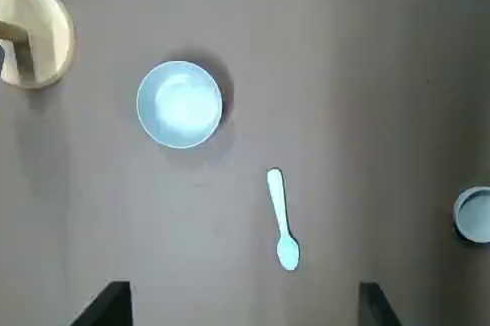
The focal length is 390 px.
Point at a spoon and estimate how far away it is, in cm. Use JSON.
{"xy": [287, 245], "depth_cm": 60.7}
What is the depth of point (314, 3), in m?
0.554
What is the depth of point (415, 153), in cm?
58.1
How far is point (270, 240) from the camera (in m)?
0.610
